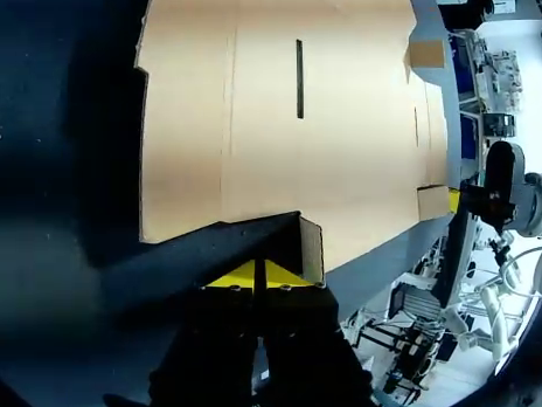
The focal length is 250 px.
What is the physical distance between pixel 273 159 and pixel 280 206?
0.074 feet

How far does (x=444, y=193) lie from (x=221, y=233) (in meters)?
0.245

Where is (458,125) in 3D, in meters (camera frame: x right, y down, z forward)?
(0.508, -0.187, 0.498)

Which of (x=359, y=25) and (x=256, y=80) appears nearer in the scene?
(x=256, y=80)

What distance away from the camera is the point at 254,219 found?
0.355 ft

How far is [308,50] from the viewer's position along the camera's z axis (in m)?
0.114

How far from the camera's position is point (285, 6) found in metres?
0.099

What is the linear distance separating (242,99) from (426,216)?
25.3 cm

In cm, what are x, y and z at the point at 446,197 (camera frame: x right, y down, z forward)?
(19.5, 0.0, 22.4)

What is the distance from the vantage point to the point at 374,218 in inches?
7.07

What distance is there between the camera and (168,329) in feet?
0.299

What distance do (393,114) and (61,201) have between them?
0.756 feet

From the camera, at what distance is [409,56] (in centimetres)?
21.6

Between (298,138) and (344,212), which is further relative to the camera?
(344,212)

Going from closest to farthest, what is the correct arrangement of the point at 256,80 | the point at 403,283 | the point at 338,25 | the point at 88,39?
the point at 88,39 < the point at 256,80 < the point at 338,25 < the point at 403,283

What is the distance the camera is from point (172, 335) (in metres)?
0.093

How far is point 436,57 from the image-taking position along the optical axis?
192mm

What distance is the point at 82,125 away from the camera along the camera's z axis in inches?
2.36

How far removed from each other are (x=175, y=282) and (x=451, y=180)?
0.554m

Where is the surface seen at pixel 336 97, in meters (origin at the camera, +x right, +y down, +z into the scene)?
(0.040, -0.062, 0.133)

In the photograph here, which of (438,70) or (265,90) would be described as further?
(438,70)

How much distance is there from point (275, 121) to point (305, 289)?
72mm

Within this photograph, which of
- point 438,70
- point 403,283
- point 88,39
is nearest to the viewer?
point 88,39
